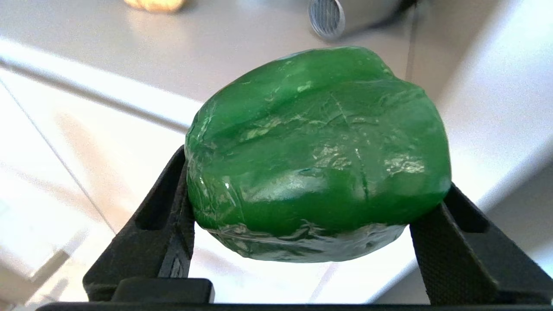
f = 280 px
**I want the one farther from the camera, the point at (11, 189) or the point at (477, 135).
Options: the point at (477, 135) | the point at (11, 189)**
the point at (11, 189)

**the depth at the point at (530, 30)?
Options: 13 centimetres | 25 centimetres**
13 centimetres

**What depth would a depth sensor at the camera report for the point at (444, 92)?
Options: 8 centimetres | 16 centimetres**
16 centimetres

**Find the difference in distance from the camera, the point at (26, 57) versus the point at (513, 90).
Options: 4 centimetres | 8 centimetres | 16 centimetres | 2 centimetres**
16 centimetres

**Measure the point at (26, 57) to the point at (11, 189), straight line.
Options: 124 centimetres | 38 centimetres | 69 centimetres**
38 centimetres

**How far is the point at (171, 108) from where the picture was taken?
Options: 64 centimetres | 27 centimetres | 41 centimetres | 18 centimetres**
27 centimetres

